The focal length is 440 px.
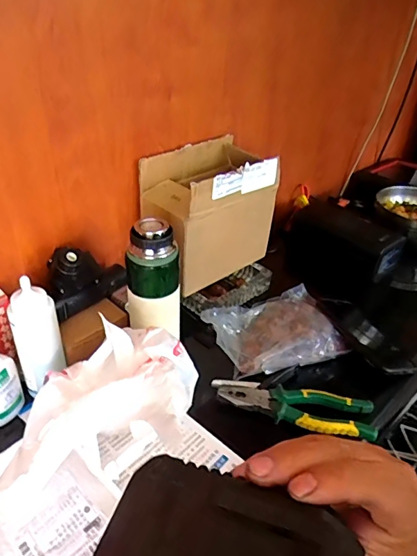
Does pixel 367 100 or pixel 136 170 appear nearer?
pixel 136 170

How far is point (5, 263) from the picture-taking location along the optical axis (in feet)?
1.82

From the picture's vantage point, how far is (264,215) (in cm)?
70.3

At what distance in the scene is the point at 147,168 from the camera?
2.052 ft

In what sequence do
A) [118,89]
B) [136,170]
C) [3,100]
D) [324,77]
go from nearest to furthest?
[3,100]
[118,89]
[136,170]
[324,77]

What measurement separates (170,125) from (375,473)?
556 mm

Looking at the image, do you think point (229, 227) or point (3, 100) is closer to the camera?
point (3, 100)

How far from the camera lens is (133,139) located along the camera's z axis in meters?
0.61

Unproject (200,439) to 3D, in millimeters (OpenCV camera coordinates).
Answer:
(-9, 188, 516)

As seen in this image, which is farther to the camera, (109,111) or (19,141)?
(109,111)

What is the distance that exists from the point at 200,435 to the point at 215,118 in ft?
1.56

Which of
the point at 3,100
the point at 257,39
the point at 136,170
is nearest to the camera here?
the point at 3,100

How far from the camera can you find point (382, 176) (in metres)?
1.06

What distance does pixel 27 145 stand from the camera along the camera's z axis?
0.52 m

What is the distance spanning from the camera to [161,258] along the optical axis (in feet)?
1.69

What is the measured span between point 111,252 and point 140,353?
23.8cm

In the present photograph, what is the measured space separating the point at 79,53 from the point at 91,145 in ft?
0.35

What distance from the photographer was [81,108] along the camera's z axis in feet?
1.77

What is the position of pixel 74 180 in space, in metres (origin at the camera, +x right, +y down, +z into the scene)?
(-0.174, -0.127, 0.576)

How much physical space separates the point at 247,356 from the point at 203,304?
0.12 meters

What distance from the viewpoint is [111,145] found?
0.59 metres

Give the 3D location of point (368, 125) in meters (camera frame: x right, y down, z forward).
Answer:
(0.341, -0.325, 0.942)

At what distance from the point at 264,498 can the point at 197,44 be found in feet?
1.98
